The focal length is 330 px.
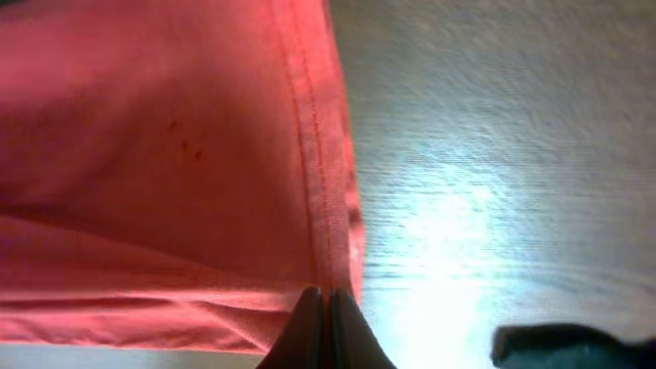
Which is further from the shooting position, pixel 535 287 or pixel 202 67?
pixel 535 287

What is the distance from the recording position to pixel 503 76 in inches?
5.02

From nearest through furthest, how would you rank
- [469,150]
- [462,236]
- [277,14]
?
1. [277,14]
2. [469,150]
3. [462,236]

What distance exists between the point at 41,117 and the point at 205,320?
0.435ft

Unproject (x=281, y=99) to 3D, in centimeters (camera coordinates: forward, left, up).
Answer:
(13.0, 1.7, 3.3)

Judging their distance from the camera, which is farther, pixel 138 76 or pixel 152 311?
pixel 152 311

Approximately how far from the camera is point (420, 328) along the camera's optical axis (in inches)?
8.51

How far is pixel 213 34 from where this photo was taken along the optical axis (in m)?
0.118

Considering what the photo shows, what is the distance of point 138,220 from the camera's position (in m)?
0.162

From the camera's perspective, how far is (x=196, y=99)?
0.430 ft

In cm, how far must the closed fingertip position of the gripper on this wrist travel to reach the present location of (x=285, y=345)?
3.5

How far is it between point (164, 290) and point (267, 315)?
56mm

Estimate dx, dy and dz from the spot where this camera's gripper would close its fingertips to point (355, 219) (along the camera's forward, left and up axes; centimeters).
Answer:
(6.7, -1.5, 1.7)

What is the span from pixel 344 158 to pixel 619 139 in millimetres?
120

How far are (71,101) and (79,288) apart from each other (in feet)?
0.348

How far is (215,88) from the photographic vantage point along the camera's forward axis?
0.128 metres

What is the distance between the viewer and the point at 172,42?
0.392ft

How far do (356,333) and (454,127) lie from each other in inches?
4.04

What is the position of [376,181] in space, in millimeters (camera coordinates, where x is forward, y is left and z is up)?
(153, -24, 1)

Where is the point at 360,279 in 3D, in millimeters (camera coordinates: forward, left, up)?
(186, -20, -54)

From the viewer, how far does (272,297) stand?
0.571ft

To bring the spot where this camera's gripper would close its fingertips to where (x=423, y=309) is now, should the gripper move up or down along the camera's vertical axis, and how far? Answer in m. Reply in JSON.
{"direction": "down", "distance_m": 0.043}

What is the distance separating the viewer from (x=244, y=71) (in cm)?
12.4

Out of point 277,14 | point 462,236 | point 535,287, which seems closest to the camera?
point 277,14

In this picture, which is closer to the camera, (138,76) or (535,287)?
(138,76)

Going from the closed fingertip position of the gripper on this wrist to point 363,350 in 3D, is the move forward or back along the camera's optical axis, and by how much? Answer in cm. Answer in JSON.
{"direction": "back", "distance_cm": 3.5}

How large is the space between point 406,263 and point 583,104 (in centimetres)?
10.9
